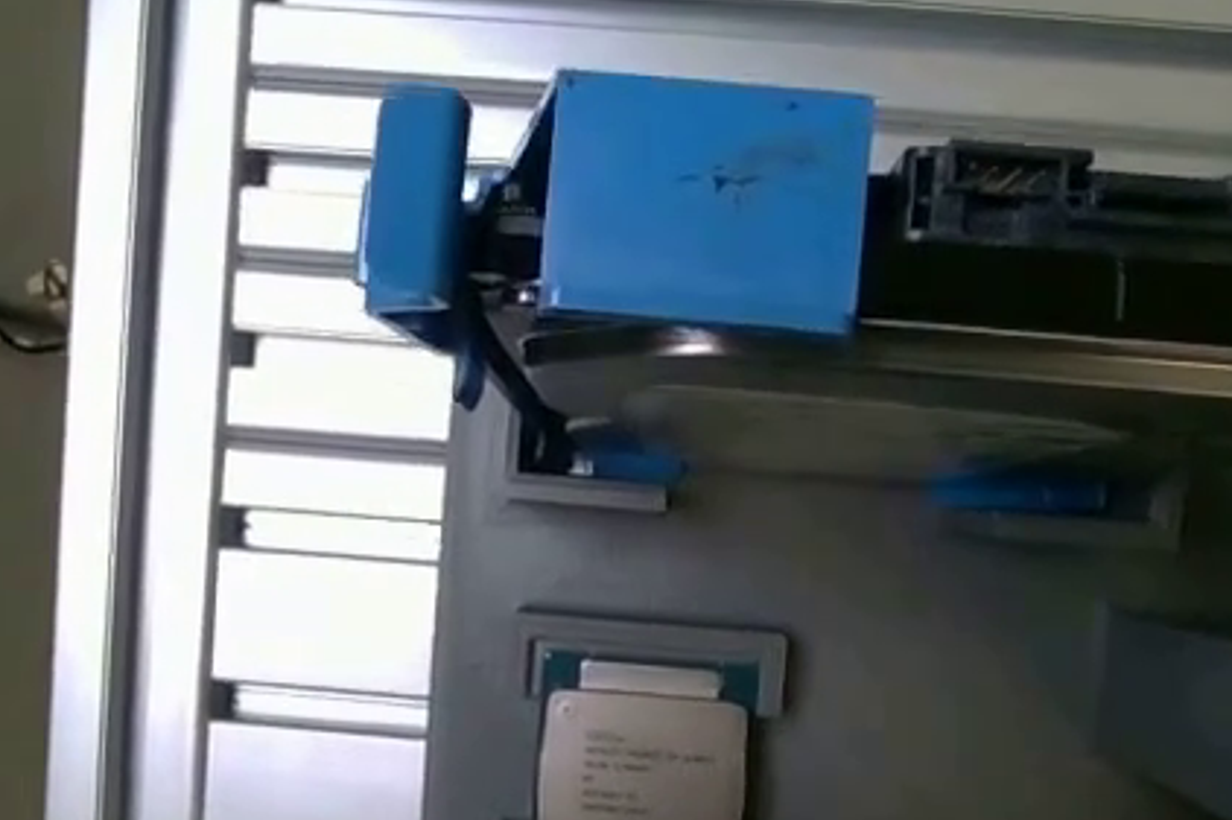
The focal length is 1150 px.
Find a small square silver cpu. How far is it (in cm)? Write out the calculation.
Location: (640, 768)
Endpoints: (537, 788), (744, 800)
Apparent span = sqrt((744 - 537)**2 + (800 - 788)**2) = 207 px
Real span ~ 4.1 cm
Depth = focal length * real span / apparent span = 1150 * 4.1 / 207 = 22.8 cm
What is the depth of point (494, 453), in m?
0.21
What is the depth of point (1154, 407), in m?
0.11
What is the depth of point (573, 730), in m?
0.23
